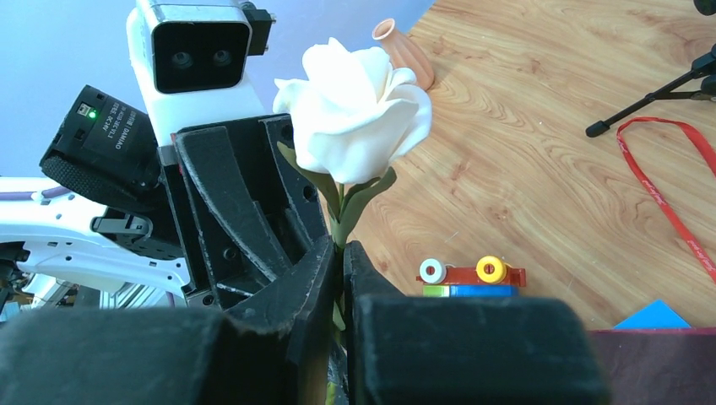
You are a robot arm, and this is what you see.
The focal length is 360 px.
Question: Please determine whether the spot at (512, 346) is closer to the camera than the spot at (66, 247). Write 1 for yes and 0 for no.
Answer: 1

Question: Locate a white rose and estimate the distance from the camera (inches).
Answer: (354, 118), 4.1 inches

